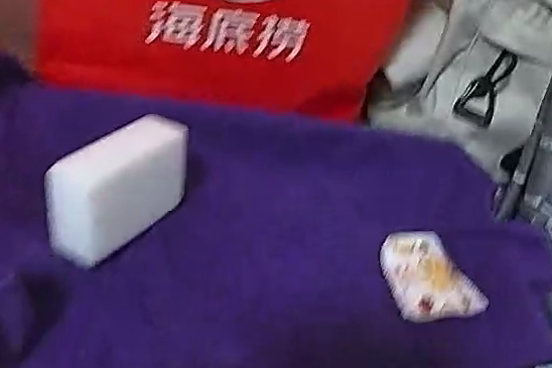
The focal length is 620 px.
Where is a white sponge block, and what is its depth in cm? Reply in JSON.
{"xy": [116, 189], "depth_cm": 30.4}
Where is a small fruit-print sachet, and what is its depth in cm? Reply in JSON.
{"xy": [431, 289], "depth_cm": 37.0}
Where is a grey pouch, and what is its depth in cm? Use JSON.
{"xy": [481, 63], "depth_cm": 41.1}
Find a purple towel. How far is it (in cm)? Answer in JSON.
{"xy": [255, 284], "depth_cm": 34.9}
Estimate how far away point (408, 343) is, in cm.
34.5
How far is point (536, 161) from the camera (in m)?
0.396
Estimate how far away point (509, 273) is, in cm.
36.7
